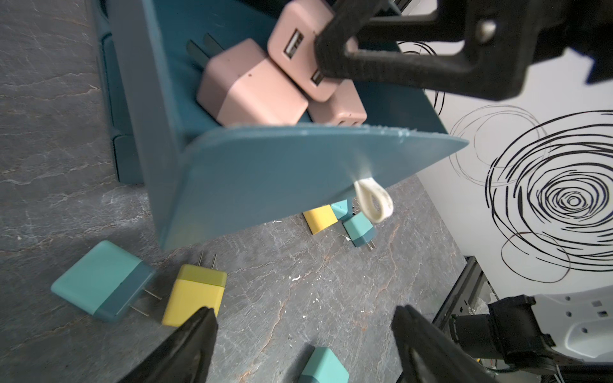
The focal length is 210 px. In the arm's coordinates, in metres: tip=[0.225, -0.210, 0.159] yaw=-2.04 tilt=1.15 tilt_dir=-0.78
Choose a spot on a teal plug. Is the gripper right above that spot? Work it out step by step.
Teal plug: pixel (360, 229)
Spot straight below the gripper: (211, 331)
Error right in the image ≈ 0.198 m
Error up in the image ≈ 0.138 m
Image right, in the arm's axes = (cos(yaw), sin(yaw)) = (cos(-2.04), sin(-2.04)) = (-0.452, -0.892)
Image up, in the arm's axes = (-sin(yaw), cos(yaw)) = (0.892, -0.452)
Move = error right × image right + error up × image up = 0.198 × (-0.452, -0.892) + 0.138 × (0.892, -0.452) = (0.034, -0.239) m
Goal = tip + move = (0.225, -0.210) + (0.034, -0.239) = (0.259, -0.449) m
Distance to move = √(0.034² + (-0.239)²) = 0.241 m
Lined up (within 0.02 m)? 0.241 ≥ 0.02, so no
